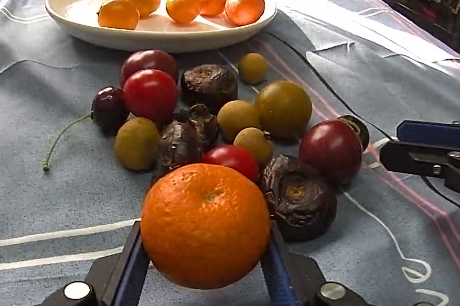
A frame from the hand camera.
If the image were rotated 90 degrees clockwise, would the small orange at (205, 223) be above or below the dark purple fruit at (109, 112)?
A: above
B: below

B

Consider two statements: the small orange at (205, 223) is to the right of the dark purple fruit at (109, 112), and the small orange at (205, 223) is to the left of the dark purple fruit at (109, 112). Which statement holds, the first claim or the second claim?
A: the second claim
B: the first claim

B

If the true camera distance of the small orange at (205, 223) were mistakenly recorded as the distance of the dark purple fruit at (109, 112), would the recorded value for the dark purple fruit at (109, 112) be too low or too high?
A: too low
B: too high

A

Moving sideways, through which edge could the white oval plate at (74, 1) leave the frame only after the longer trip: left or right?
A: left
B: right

B

